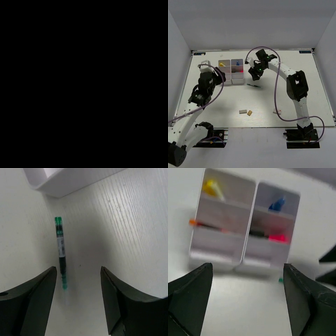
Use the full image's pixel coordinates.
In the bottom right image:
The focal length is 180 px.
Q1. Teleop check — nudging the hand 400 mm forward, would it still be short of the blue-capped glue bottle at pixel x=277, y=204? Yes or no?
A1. No.

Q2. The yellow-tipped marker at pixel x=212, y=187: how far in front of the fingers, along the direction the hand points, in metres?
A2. It's 0.211 m.

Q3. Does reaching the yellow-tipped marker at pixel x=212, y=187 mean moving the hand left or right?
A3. My answer: left.

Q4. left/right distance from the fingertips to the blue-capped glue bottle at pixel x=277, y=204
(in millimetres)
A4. About 51 mm right, I think.

